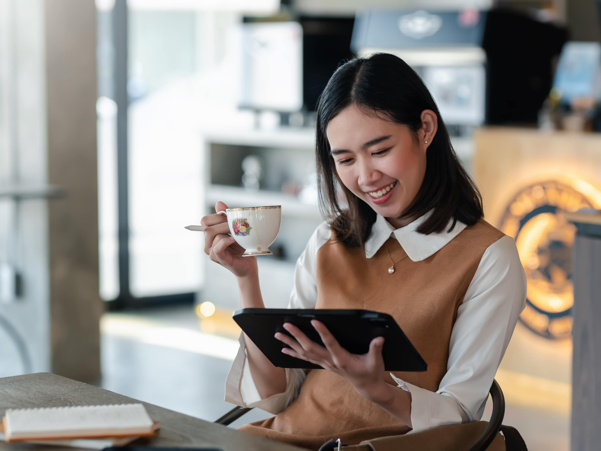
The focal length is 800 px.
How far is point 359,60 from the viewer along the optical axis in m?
1.53

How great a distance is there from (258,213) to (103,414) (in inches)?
18.2

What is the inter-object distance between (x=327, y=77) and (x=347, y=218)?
138 inches

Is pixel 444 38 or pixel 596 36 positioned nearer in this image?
pixel 444 38

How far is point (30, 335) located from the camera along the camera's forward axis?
391cm

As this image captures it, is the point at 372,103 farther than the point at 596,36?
No

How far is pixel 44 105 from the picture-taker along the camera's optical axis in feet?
12.2

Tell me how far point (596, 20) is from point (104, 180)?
3.57 metres

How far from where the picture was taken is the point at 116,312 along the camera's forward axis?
18.0 ft

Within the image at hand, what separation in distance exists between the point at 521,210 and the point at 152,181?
2742 millimetres

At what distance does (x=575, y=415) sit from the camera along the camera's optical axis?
2.24 m

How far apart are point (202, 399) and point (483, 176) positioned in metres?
1.74

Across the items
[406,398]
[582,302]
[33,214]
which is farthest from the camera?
[33,214]

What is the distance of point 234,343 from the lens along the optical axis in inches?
185

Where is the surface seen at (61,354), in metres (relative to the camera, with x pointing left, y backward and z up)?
(1.17, -3.88, -0.63)

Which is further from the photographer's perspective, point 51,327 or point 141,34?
point 141,34

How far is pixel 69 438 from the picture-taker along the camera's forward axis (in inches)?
43.8

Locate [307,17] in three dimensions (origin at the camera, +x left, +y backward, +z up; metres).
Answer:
(-0.04, -4.97, 1.30)

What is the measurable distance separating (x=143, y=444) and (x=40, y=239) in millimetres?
2873

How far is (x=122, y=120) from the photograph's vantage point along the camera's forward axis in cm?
534

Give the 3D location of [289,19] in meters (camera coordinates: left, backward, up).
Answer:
(0.07, -5.12, 1.32)

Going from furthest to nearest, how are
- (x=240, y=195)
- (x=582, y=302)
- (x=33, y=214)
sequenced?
(x=240, y=195), (x=33, y=214), (x=582, y=302)

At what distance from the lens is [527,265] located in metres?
3.78
